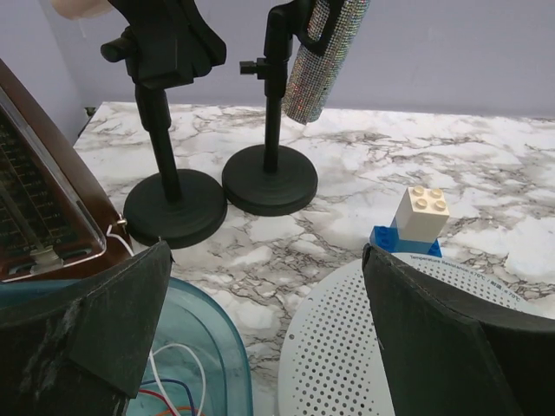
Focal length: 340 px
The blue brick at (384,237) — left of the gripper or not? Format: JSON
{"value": false}
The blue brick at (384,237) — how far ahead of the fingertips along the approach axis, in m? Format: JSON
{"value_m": 0.113}
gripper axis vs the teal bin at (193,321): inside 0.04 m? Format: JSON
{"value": false}
